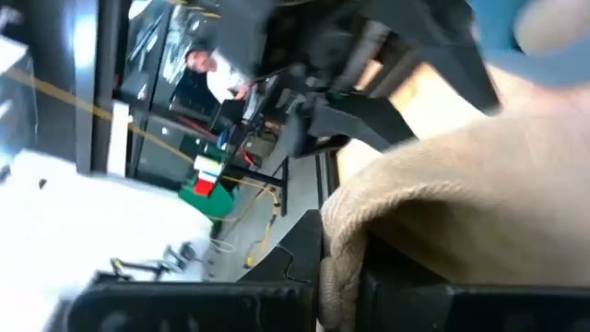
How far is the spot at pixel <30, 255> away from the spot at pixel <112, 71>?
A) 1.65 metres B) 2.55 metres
B)
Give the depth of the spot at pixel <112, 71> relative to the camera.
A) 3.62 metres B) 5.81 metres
A)
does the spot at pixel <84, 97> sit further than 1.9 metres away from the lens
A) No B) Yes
B)
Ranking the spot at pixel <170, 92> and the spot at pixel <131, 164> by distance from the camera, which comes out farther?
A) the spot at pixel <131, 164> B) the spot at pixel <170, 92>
A)
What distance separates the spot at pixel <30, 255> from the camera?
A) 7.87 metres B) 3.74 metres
B)
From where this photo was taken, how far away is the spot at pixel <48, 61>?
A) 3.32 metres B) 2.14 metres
A)
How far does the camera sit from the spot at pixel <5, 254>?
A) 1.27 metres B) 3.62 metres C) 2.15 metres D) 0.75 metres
B)
